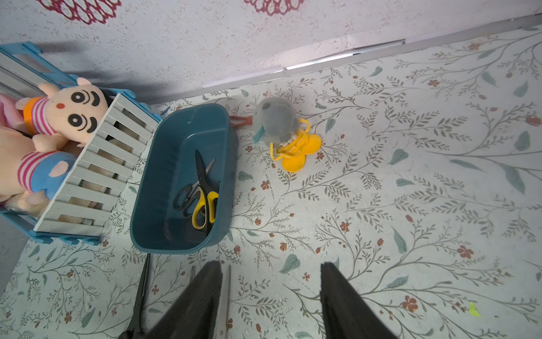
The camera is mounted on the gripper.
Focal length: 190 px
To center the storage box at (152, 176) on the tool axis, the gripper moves 22.2cm to the left and 8.8cm down.
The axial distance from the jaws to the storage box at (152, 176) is 24.8cm.
